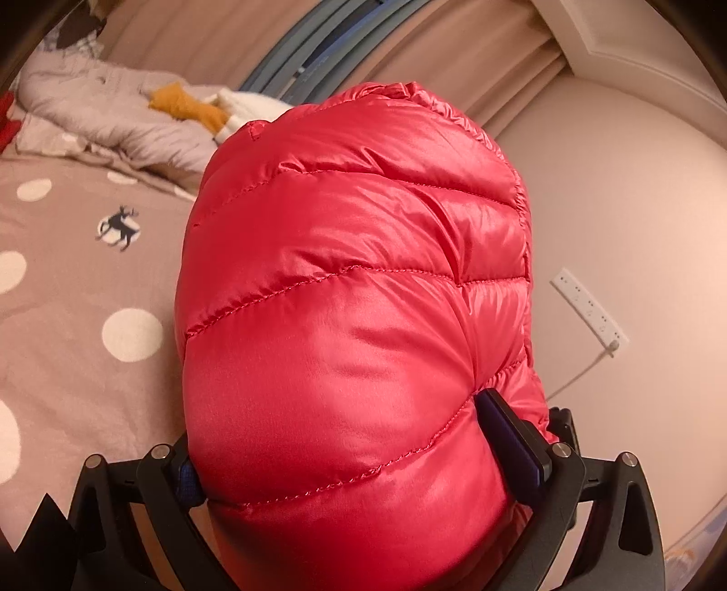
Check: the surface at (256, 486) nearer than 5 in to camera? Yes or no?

Yes.

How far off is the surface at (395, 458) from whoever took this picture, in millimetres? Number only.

62

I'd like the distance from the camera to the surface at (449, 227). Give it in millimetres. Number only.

87

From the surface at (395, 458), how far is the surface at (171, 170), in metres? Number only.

0.555

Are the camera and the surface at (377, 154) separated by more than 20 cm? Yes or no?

No.

